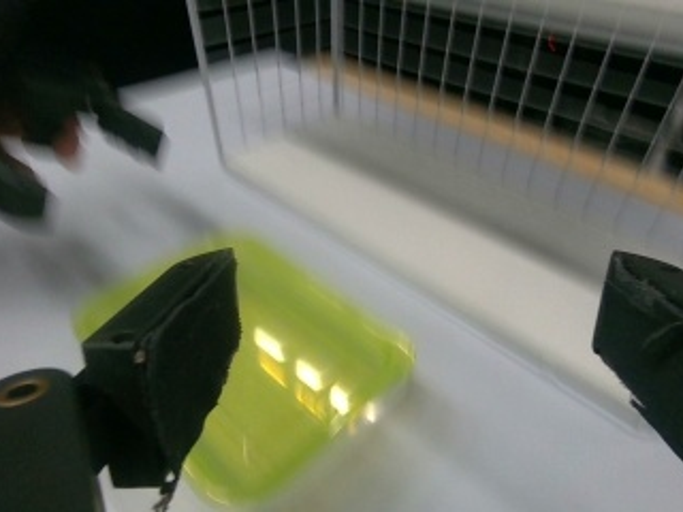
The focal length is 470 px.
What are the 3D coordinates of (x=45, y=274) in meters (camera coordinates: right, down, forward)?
(-0.199, 0.012, 0.325)

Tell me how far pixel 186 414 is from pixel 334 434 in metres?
0.175

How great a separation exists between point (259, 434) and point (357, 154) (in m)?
0.290

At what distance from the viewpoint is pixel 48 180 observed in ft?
1.356

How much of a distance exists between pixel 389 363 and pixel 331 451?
0.192 feet

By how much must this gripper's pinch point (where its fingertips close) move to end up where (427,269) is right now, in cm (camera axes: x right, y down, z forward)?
(4.6, 0.3, 21.7)

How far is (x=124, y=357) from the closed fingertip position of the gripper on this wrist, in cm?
6.6

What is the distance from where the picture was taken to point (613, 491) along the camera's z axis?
21.0cm

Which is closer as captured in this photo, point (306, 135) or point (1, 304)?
point (1, 304)

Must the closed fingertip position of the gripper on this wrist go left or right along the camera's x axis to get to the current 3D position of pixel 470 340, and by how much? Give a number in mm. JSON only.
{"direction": "right", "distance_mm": 63}

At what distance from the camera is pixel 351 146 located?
1.528 ft

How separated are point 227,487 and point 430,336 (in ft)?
0.451

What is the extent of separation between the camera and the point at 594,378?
10.11 inches

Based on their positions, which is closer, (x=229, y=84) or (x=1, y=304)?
(x=1, y=304)

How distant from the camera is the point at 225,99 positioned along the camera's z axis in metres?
0.543

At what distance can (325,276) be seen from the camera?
0.324 metres

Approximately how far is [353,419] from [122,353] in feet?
0.634

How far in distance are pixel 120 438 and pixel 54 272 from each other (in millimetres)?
306

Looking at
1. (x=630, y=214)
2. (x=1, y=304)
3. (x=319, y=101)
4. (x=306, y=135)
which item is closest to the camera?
(x=1, y=304)

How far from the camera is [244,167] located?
43.2 cm

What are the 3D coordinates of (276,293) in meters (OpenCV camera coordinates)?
(-0.042, 0.025, 0.311)

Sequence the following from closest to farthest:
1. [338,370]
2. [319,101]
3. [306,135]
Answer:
1. [338,370]
2. [306,135]
3. [319,101]

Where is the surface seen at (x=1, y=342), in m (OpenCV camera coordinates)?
(-0.199, 0.051, 0.284)

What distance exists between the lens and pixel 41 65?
27.3 centimetres

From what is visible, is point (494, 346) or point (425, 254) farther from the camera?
point (425, 254)

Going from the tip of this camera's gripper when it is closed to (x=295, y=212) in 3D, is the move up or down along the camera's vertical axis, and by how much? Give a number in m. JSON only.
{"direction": "up", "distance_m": 0.042}

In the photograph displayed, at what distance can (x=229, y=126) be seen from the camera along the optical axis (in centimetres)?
49.2
